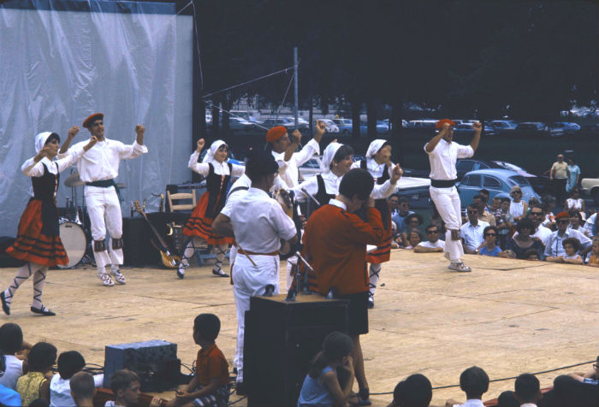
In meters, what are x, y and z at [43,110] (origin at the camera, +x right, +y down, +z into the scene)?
(-3.88, -1.41, 13.20)

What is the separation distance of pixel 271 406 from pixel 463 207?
18.6m

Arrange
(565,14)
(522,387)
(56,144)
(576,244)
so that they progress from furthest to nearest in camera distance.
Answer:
(565,14), (576,244), (56,144), (522,387)

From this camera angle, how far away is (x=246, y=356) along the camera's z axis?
5.83 meters

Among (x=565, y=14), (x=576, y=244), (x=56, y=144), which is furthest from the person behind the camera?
(x=565, y=14)

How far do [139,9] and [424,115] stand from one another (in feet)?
190

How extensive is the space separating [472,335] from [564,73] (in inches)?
1211

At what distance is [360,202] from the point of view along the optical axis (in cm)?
601

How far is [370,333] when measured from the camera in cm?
805

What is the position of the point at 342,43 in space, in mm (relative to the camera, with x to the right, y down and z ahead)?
(1932, -7172, 38969)

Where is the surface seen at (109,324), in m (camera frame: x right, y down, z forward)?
(-1.83, 1.17, 8.40)

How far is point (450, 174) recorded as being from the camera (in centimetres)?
1134

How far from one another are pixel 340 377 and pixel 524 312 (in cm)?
406

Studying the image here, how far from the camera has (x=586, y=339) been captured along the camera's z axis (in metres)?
7.79

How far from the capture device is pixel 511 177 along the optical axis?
78.7ft

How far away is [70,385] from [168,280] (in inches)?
245

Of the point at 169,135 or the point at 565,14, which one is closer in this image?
the point at 169,135

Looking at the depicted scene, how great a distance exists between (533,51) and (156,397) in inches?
1337

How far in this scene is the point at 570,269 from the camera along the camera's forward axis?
11.8 m

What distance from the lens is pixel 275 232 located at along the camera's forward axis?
613 cm

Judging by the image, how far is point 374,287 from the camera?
9.38m

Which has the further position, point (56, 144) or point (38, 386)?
point (56, 144)
